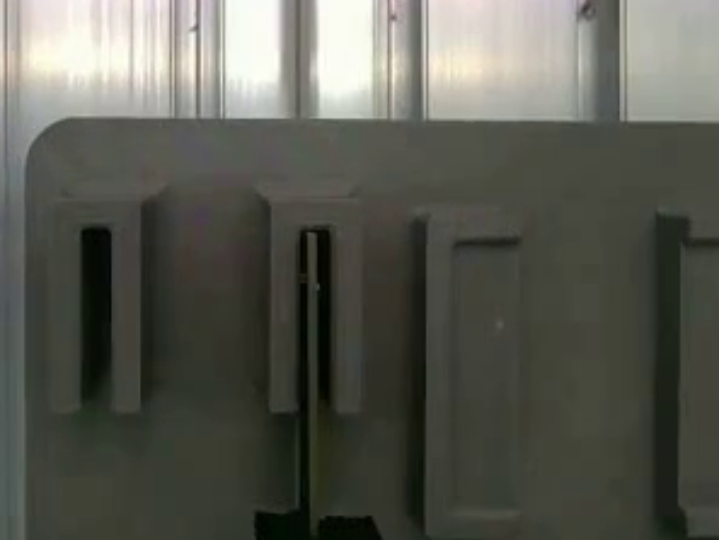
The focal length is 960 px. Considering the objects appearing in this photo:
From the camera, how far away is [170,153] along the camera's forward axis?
0.578 ft

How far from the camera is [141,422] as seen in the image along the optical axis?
180 mm

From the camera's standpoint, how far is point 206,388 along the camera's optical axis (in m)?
0.18

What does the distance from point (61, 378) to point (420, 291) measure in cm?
6.5

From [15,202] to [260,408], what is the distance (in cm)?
6.2

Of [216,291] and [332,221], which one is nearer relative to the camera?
[332,221]

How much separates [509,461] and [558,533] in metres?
0.02

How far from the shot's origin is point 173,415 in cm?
18.0

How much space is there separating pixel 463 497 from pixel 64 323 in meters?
0.08

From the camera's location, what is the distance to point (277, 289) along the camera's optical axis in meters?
0.16

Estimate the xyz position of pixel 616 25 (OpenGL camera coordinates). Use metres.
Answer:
(0.051, 0.049, -0.195)

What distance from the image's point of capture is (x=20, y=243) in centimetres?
18.1

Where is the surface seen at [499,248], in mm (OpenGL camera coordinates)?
(25, 4, -177)

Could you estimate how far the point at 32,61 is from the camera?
0.583 ft

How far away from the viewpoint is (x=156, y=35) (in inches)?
7.12

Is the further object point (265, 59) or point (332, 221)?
point (265, 59)

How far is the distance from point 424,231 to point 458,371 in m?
0.03

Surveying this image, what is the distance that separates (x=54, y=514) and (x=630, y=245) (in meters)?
0.12

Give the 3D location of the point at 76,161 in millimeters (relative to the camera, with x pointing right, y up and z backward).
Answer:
(-53, 20, -174)

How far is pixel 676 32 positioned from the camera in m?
0.20
